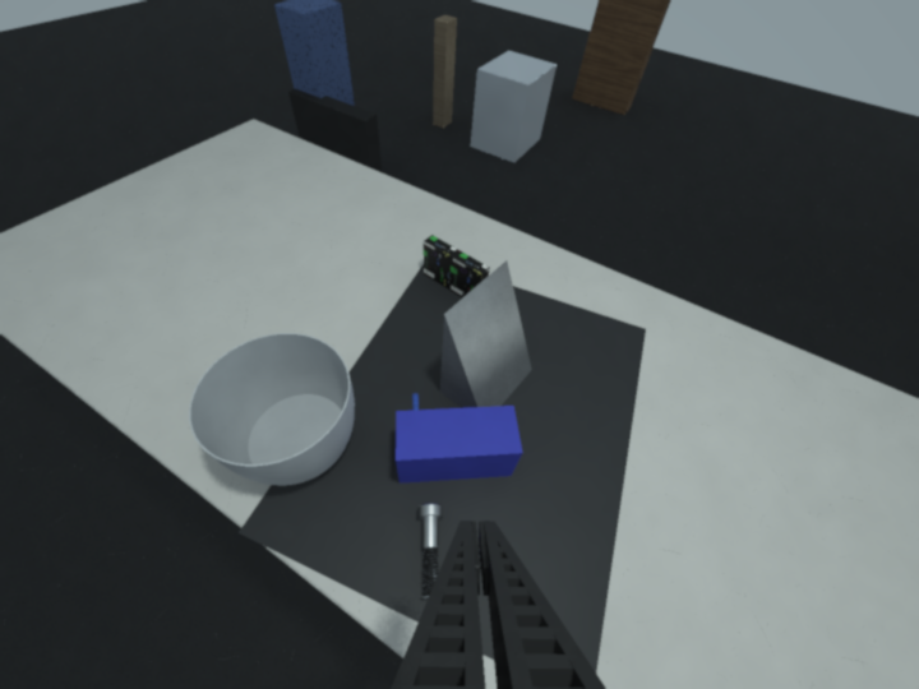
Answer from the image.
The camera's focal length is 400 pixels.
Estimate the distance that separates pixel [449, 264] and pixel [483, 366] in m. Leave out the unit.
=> 0.19
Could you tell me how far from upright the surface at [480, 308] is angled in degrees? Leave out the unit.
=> 25
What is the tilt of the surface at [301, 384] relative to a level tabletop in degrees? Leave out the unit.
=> 71
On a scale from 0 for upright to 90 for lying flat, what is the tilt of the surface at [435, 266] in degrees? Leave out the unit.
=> 0
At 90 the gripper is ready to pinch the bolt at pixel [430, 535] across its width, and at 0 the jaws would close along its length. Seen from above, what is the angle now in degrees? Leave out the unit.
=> 87
